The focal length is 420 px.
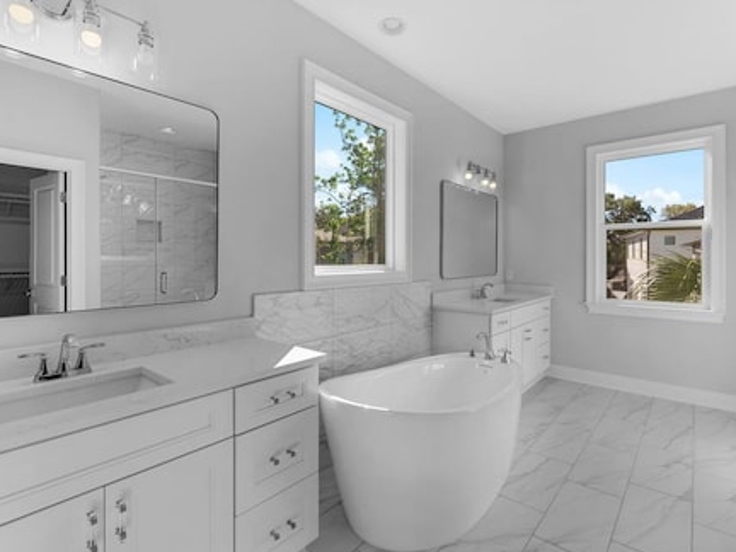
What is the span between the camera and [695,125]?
3.36 metres

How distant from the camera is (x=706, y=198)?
3.37 m

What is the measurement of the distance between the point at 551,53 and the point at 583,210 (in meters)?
1.70

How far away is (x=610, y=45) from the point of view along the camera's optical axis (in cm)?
263

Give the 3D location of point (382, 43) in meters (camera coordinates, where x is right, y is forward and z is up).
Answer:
(0.10, 2.65, 1.47)

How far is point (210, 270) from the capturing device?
6.02 ft

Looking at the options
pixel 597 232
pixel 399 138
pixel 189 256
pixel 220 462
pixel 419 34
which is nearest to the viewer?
pixel 220 462

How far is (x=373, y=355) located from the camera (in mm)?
2645

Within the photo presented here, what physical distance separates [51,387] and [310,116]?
5.50 feet

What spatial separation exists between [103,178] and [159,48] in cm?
61

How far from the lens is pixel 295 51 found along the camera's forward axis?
224cm

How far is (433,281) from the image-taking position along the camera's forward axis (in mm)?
3292

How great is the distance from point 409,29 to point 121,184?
1863 mm

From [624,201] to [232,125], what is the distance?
139 inches

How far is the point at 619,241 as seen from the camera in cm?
382

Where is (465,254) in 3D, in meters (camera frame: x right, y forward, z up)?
(0.89, 3.69, 0.19)

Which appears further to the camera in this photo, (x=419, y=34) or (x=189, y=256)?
(x=419, y=34)

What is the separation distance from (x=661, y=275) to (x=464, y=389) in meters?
2.49

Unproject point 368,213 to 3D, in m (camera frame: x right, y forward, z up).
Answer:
(0.02, 2.99, 0.44)

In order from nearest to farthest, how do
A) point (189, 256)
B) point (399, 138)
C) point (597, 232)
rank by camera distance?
1. point (189, 256)
2. point (399, 138)
3. point (597, 232)

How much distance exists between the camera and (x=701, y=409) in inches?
128

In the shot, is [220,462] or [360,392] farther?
[360,392]

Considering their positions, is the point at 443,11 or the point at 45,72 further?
the point at 443,11
